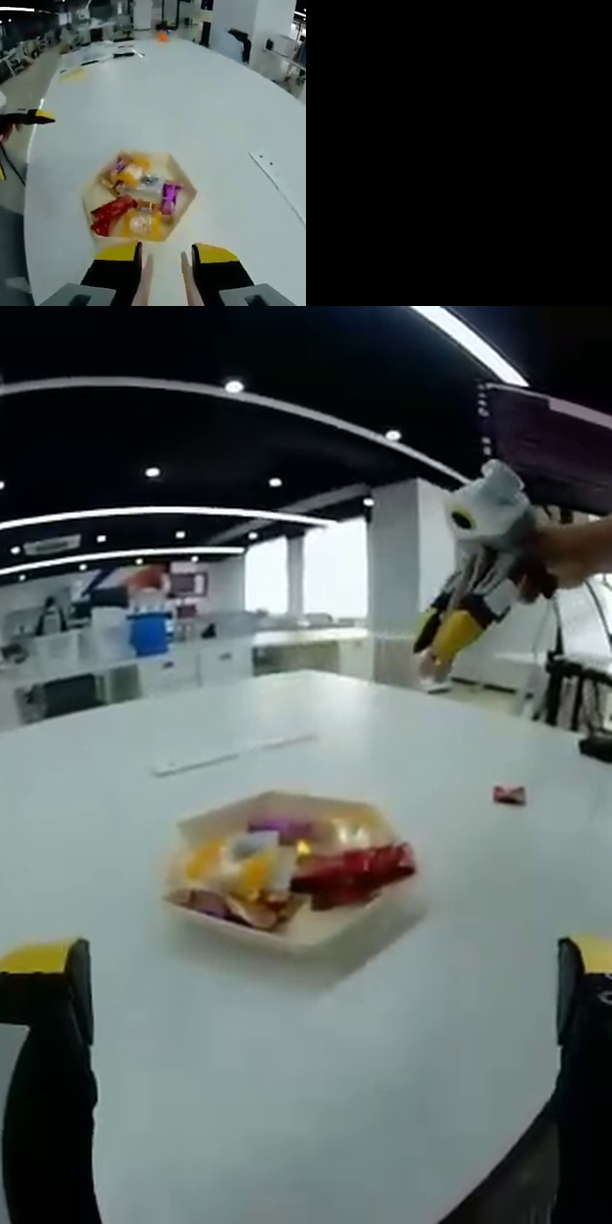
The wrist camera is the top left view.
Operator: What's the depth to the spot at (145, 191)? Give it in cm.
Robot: About 34.4cm
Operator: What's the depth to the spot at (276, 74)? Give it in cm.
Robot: About 232.2cm
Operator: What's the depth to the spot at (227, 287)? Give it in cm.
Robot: About 5.5cm
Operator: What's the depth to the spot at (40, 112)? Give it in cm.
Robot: About 35.1cm
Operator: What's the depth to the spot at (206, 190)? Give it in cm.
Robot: About 36.3cm
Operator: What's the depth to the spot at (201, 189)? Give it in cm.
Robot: About 36.8cm
